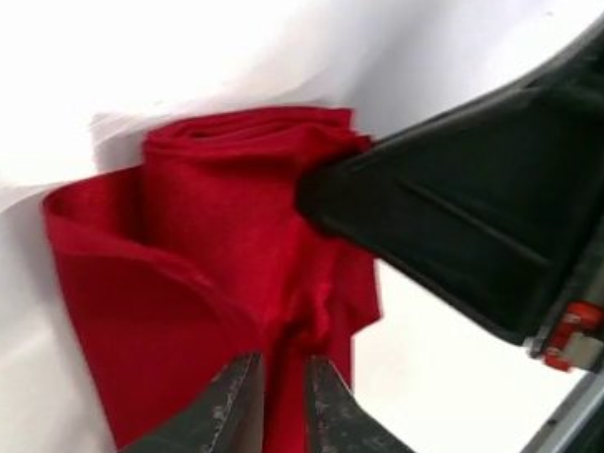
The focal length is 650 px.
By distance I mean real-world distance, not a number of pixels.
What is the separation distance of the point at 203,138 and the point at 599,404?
0.38 m

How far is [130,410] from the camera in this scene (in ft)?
0.58

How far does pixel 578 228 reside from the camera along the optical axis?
0.505 ft

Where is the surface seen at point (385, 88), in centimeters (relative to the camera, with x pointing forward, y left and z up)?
(22.8, -2.9, 4.7)

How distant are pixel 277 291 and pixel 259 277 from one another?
0.042 ft

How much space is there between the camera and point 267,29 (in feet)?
0.63

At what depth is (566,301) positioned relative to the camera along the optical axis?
15.8 centimetres

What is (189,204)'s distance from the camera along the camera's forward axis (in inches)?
6.68

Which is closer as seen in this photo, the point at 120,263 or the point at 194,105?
the point at 120,263

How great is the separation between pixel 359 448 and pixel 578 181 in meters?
0.10

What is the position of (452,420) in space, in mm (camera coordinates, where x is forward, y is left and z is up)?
(316, -75, -97)

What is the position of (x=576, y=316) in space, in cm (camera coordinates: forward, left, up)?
(15.6, -6.7, -2.2)

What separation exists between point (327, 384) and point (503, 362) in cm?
23.9

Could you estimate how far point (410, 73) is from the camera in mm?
234

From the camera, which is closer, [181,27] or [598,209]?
[598,209]

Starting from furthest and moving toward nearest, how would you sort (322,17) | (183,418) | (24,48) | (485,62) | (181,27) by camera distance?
(485,62), (322,17), (181,27), (24,48), (183,418)

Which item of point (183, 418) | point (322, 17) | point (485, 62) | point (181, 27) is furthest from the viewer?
point (485, 62)

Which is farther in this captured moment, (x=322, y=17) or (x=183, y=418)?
(x=322, y=17)

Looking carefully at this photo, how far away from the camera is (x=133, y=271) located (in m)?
0.16

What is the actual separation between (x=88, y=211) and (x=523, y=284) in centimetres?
11.2

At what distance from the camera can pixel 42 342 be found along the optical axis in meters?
0.17

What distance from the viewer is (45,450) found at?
0.17 metres

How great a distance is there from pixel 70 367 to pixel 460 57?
17.6 centimetres
